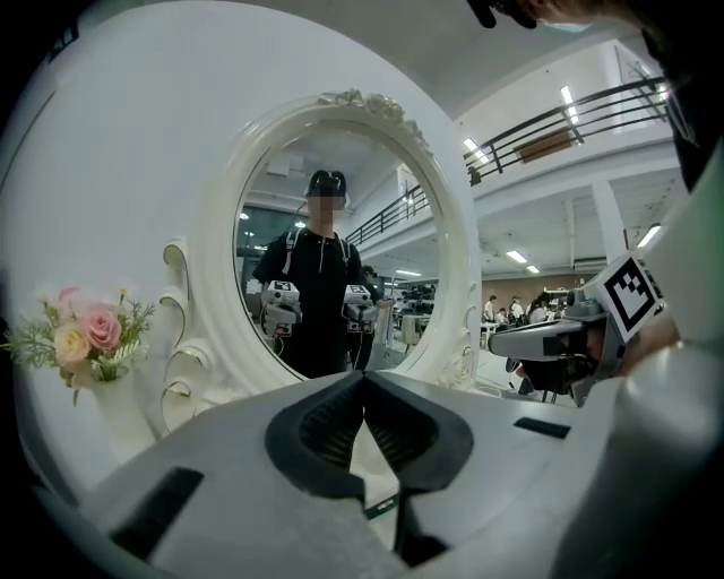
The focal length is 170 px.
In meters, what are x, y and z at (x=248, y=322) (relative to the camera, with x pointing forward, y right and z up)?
(0.200, -0.151, -0.046)

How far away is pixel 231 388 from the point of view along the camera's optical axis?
0.565 feet

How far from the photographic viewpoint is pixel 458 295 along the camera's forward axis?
1.311 ft

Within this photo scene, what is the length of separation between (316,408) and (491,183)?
10.555 ft

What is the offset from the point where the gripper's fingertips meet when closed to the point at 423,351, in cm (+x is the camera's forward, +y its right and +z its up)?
(25.4, 13.2, -9.0)

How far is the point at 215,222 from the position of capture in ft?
0.563

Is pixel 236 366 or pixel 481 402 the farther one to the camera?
pixel 236 366

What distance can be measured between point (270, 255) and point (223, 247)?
0.479m

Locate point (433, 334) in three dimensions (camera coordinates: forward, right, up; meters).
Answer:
(0.381, 0.170, -0.110)

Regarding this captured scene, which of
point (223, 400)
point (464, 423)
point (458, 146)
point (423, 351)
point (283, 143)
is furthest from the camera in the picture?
point (458, 146)

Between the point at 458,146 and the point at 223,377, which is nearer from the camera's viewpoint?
the point at 223,377

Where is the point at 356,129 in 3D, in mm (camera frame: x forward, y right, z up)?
(322, -12, 381)

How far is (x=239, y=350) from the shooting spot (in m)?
0.175

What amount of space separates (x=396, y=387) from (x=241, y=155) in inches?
13.09

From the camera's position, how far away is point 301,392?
0.075m

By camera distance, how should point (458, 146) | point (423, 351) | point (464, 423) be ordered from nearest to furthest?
point (464, 423) < point (423, 351) < point (458, 146)

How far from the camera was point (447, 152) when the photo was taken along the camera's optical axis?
1.582 ft

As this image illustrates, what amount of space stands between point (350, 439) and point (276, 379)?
0.153m

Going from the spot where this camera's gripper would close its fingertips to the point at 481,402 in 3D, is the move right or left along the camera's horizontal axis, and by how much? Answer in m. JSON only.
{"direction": "right", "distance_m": 0.045}

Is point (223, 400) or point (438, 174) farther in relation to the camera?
point (438, 174)

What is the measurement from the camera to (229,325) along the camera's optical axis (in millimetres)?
174

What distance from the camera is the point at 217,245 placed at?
0.574 feet

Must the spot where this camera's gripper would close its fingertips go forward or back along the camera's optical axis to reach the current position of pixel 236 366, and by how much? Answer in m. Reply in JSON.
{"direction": "forward", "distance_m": 0.061}

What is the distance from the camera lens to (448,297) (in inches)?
15.81

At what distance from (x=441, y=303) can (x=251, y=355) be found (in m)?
0.411

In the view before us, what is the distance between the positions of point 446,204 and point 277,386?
531 millimetres

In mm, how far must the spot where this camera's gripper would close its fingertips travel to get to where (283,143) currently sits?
371
